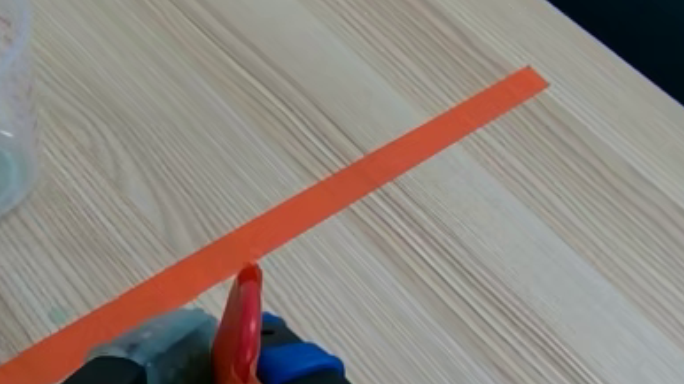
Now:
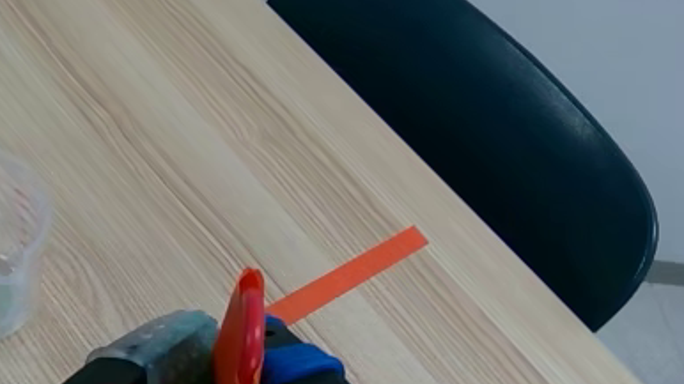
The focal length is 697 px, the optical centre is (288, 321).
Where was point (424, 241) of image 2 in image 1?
[544, 83]
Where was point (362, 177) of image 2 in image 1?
[456, 13]
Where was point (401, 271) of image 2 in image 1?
[517, 120]
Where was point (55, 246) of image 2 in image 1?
[66, 111]
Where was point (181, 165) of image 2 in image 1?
[222, 10]
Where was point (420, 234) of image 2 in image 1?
[538, 75]
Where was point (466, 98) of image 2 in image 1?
out of view
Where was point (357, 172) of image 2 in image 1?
[448, 7]
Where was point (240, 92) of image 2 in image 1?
out of view
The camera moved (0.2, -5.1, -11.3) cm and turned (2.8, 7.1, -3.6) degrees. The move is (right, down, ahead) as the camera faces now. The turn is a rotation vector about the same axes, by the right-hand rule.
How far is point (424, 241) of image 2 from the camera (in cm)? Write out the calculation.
Same point in image 1: (544, 83)
Lens distortion: small
With the camera's turn undone = (544, 83) rotated by (-2.8, -7.1, 3.6) degrees = (459, 141)
Disparity in y = 141 - 241 = -100 px
Pixels from centre = 141 - 321 = -180 px
Depth = (focal length × move down - pixels from centre × move ahead) / disparity = (697 × (-5.1) - (-180) × (-11.3)) / (-100) = (-3554.7 - 2034) / (-100) = -5588.7 / (-100) = 55.9 cm
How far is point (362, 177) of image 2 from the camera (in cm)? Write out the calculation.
Same point in image 1: (456, 13)
Lens distortion: small
With the camera's turn undone = (456, 13) rotated by (-2.8, -7.1, 3.6) degrees = (382, 67)
Disparity in y = 67 - 177 = -110 px
Pixels from centre = 67 - 321 = -254 px
Depth = (focal length × move down - pixels from centre × move ahead) / disparity = (697 × (-5.1) - (-254) × (-11.3)) / (-110) = (-3554.7 - 2870.2) / (-110) = -6424.9 / (-110) = 58.4 cm
